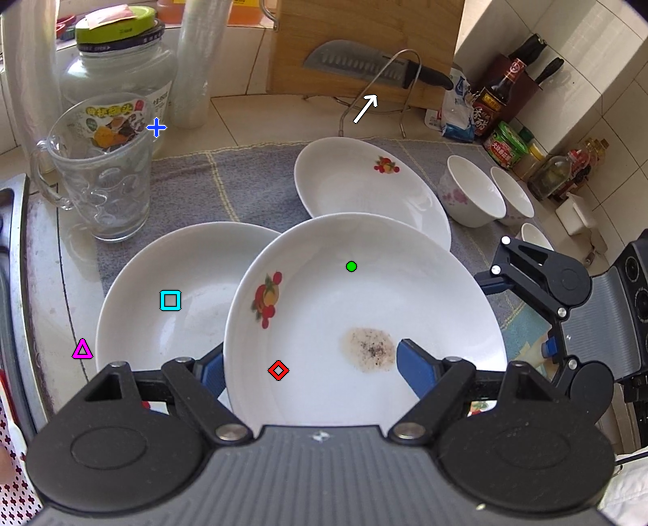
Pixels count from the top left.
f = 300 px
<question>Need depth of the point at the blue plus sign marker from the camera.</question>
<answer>About 240 mm</answer>
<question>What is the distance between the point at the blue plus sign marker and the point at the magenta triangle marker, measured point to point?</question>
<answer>About 212 mm</answer>
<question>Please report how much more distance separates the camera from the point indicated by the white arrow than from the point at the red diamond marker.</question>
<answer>About 226 mm</answer>
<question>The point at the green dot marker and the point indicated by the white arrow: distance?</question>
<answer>About 315 mm</answer>
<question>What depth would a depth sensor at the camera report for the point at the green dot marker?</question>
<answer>About 185 mm</answer>
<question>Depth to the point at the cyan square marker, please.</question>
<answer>About 193 mm</answer>
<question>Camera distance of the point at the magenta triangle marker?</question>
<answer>About 157 mm</answer>
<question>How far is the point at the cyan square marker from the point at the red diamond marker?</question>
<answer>About 100 mm</answer>
